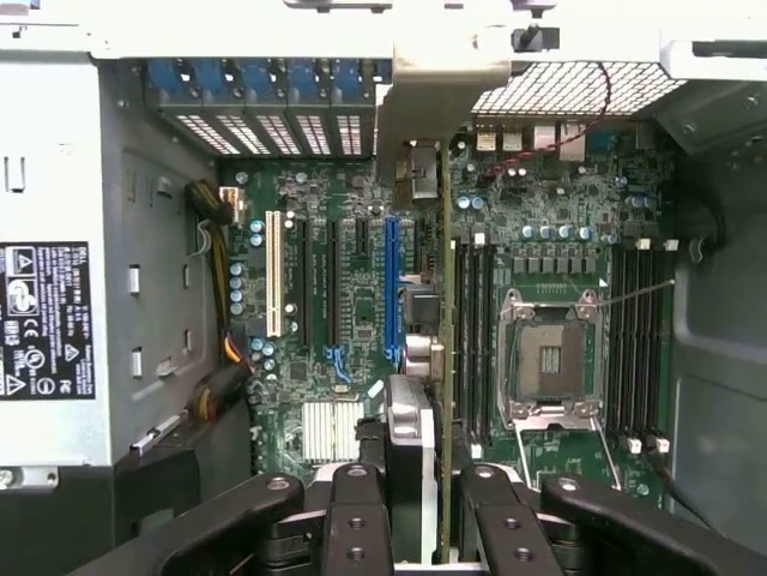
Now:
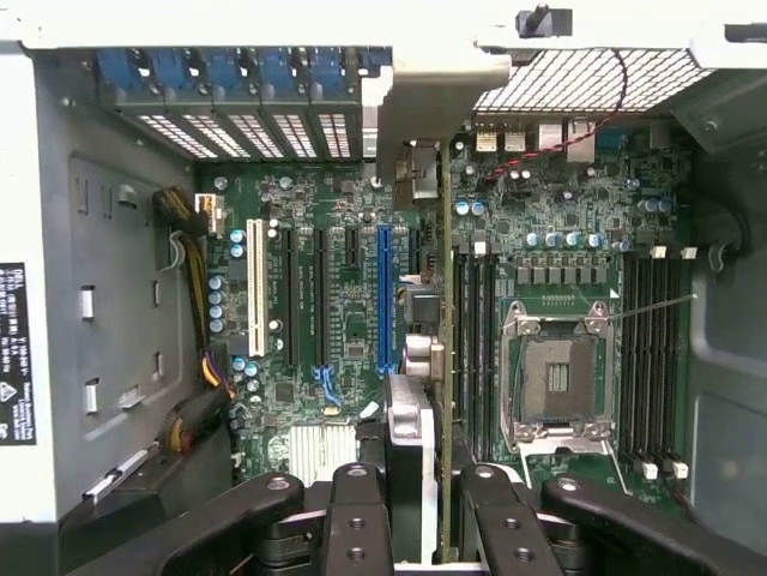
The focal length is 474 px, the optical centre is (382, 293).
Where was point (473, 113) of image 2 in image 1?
[474, 115]
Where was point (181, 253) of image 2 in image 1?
[208, 241]
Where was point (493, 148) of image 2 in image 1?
[492, 147]
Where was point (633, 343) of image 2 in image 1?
[620, 329]
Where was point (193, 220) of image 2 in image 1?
[221, 210]
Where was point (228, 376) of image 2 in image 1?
[248, 354]
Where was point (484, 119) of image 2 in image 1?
[484, 121]
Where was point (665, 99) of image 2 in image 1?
[648, 104]
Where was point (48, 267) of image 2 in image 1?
[107, 246]
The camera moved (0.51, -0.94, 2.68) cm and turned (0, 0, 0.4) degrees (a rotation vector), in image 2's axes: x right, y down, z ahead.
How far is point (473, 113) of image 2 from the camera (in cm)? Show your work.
In image 1: (474, 115)
Lens distortion: small
Corrected for the turn = (474, 115) rotated by (0, 0, -0.4) degrees = (473, 114)
Disparity in y = 114 − 113 = 1 px, too small to triangulate
Depth ≈ 27.4 cm
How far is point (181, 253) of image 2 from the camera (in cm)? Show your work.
In image 1: (208, 241)
Lens distortion: small
Corrected for the turn = (208, 241) rotated by (0, 0, -0.4) degrees = (208, 242)
Disparity in x = 208 − 181 = 27 px
Pixels from centre = 208 − 382 = -174 px
Depth = (focal length × move right − pixels from centre × move ahead) ÷ disparity = (474 × 0.51 − (-174) × 2.68) ÷ 27 = (241.74 − (-466.32)) ÷ 27 = 708.06 ÷ 27 = 26.2 cm
